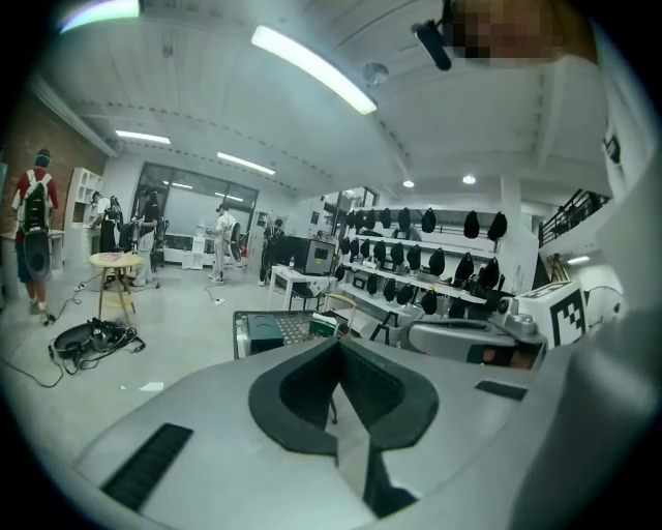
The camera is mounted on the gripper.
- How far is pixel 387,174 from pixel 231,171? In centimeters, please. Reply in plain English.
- In the real scene, pixel 387,174 and pixel 231,171 are separated by 406 cm, point to point.
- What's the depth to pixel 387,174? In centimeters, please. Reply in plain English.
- Looking through the camera, pixel 387,174 is about 273 cm away.
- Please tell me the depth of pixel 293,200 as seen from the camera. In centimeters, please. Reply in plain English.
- The z-distance from the camera to pixel 293,200 is 496 cm.
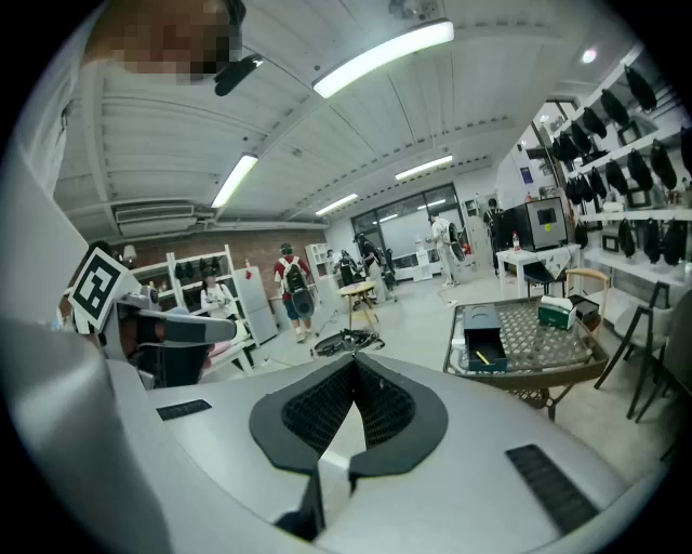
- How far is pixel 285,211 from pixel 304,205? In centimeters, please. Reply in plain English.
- In the real scene, pixel 285,211 and pixel 304,205 are separated by 69 cm, point to point.
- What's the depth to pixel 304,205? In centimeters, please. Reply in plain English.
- Looking through the camera, pixel 304,205 is about 384 cm away.
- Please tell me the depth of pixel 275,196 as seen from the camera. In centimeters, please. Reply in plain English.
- The z-distance from the camera to pixel 275,196 is 317 cm.
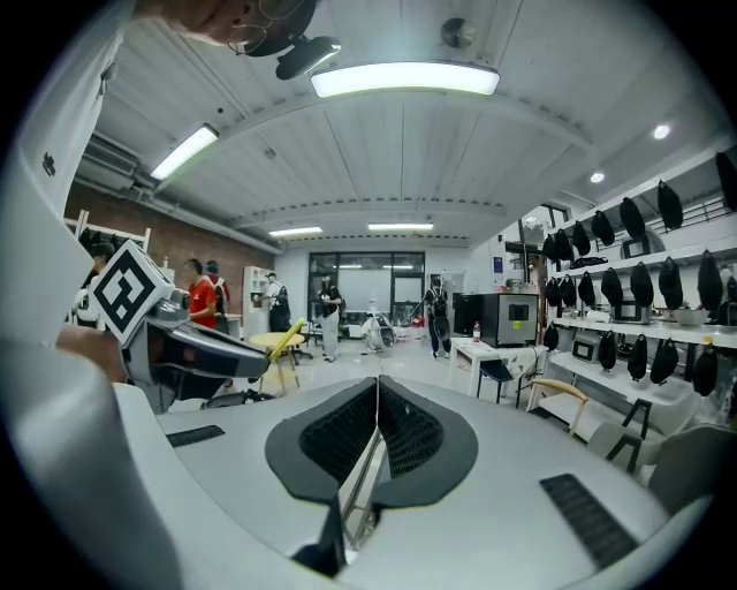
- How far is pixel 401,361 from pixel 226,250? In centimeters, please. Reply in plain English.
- In the real scene, pixel 401,361 and pixel 226,250 are separated by 447 cm, point to point.
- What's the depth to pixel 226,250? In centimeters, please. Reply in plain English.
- Looking through the camera, pixel 226,250 is about 319 cm away.
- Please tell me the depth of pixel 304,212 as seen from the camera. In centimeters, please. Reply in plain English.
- The z-distance from the camera to pixel 304,212 is 295 cm.
